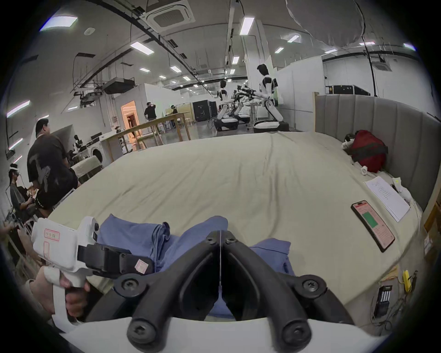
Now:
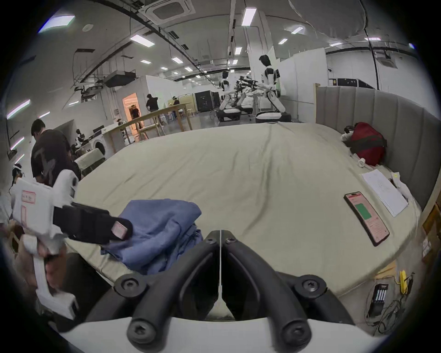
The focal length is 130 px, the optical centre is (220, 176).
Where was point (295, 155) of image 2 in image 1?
[300, 165]
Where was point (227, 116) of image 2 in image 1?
[225, 126]
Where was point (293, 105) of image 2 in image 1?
[290, 113]
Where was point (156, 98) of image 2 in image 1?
[153, 107]
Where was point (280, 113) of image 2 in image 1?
[277, 122]
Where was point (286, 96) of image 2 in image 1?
[283, 105]
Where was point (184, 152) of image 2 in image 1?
[186, 163]
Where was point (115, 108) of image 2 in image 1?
[113, 115]
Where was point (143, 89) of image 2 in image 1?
[141, 97]
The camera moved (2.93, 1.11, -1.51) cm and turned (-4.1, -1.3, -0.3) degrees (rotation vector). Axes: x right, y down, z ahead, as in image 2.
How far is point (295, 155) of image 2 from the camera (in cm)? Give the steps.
In image 1: (300, 165)
Lens distortion: too large to triangulate
Estimated depth ≈ 46.0 cm
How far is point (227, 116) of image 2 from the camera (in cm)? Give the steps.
In image 1: (225, 126)
Lens distortion: too large to triangulate
Estimated depth ≈ 348.4 cm
